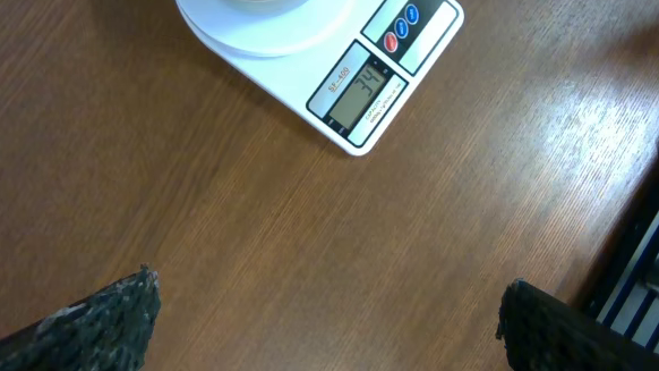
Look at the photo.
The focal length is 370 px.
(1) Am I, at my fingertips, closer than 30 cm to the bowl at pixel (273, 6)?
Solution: Yes.
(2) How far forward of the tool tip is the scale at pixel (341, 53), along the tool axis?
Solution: Roughly 22.7 cm.
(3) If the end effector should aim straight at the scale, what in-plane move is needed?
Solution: 0.4 cm to the right / 2.5 cm up.
